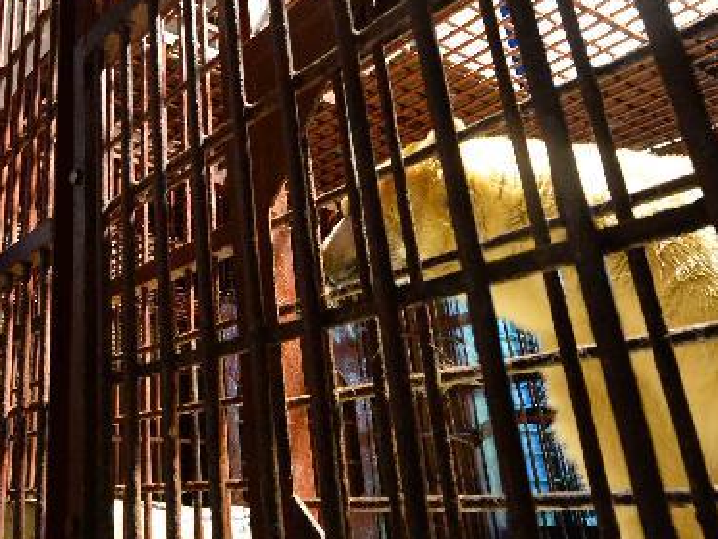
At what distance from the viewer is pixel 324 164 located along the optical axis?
3.54 metres

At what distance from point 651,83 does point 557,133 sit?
3.16m

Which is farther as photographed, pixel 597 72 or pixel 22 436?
pixel 22 436

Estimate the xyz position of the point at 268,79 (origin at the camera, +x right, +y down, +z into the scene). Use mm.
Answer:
(-289, -593, 2175)

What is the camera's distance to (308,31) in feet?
6.81

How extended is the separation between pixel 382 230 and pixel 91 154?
4.00 ft

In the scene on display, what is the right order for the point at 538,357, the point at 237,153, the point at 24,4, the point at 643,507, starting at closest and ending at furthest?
the point at 643,507, the point at 237,153, the point at 538,357, the point at 24,4

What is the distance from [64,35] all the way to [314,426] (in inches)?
68.6

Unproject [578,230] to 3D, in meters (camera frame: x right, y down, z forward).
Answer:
(0.26, -0.06, 0.98)

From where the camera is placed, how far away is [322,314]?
4.44ft

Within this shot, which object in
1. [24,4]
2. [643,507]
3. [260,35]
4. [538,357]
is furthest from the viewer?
[24,4]

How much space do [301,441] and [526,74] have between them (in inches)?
150

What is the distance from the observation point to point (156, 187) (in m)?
1.75

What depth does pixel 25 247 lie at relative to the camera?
8.27 feet

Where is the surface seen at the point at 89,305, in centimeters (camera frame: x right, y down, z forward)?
(-79, 11, 199)

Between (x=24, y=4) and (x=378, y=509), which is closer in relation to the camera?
(x=378, y=509)

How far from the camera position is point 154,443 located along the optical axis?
5.04 metres

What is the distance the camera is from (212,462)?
5.25ft

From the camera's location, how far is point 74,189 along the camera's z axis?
2113 mm

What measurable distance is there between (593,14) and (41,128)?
9.73ft

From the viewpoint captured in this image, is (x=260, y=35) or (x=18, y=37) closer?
(x=260, y=35)

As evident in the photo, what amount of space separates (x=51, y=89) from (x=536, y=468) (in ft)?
21.7
